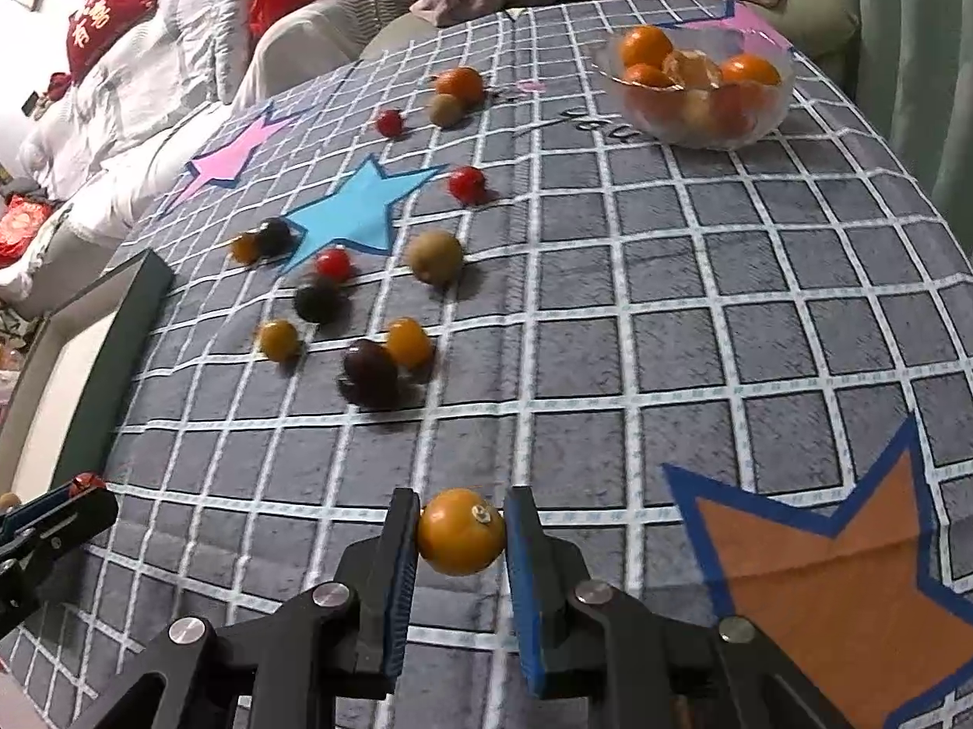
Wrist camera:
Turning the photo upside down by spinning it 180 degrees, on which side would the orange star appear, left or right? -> left
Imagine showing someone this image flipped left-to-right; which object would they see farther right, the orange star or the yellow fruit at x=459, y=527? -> the yellow fruit
